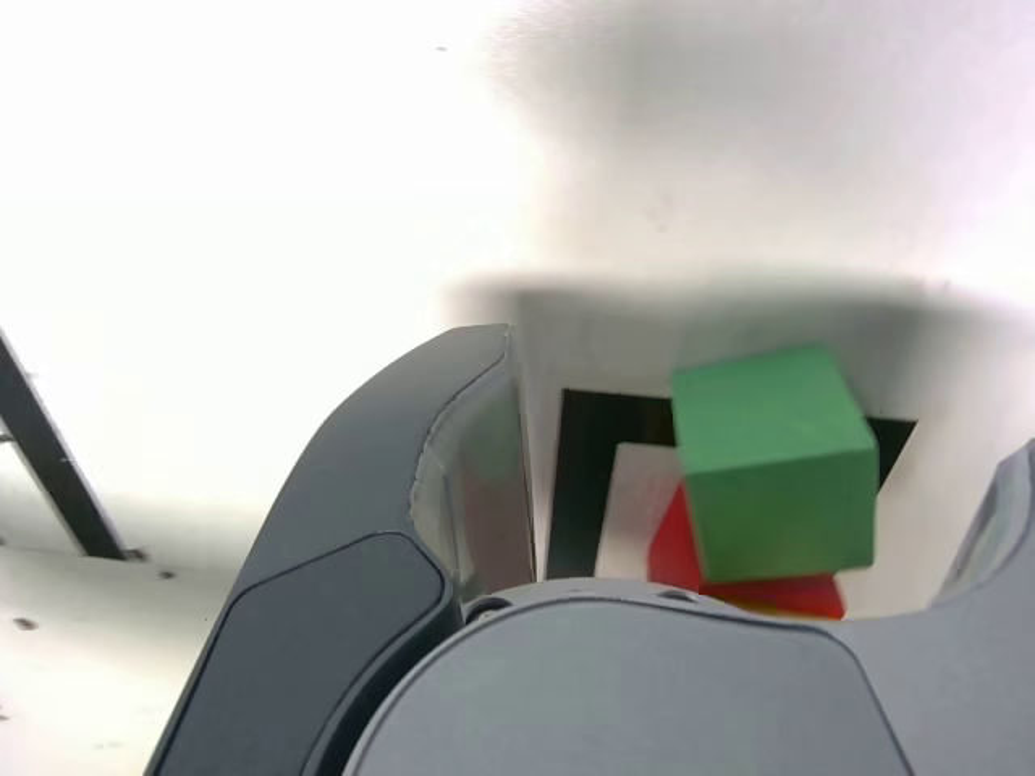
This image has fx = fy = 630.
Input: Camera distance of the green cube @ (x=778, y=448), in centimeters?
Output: Around 13.8 cm
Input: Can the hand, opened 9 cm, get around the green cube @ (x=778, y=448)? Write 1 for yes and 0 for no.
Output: 1
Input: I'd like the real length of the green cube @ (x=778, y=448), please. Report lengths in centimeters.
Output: Around 5.4 cm
